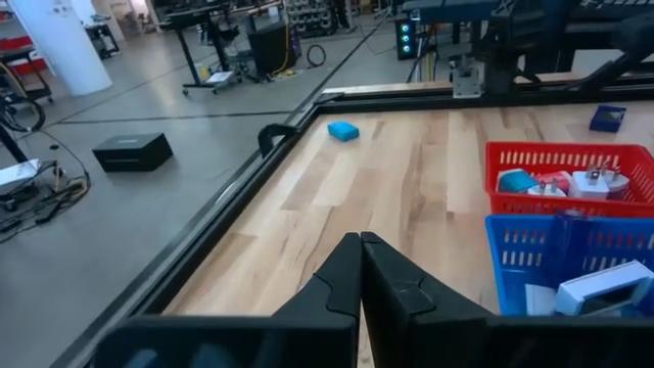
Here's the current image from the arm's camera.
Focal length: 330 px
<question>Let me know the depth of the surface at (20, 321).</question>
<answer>1.48 metres</answer>
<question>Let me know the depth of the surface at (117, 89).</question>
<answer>4.79 metres</answer>
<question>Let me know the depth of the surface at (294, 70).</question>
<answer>4.19 metres</answer>
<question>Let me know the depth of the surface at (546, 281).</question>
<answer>0.29 metres</answer>
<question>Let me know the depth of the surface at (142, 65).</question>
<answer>5.18 metres</answer>
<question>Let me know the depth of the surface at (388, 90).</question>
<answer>0.78 metres</answer>
